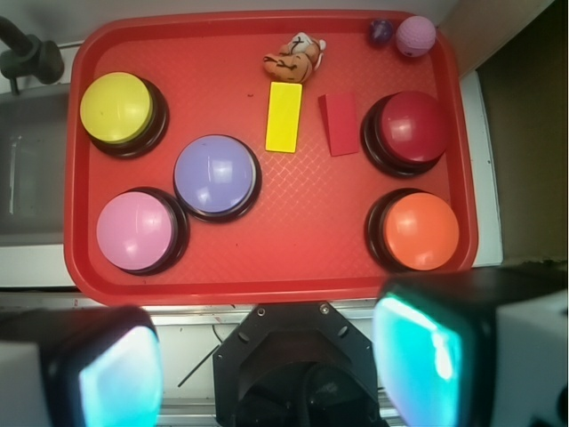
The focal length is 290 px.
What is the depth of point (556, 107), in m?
0.226
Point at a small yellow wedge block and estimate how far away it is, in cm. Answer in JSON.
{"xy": [284, 116], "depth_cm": 28.8}
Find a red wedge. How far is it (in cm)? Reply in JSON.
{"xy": [338, 123], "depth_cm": 29.1}
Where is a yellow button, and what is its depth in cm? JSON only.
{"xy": [120, 108], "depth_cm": 27.6}
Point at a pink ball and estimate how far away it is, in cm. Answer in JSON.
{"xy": [415, 36], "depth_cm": 28.0}
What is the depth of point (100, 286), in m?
0.283
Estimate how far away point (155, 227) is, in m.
0.263
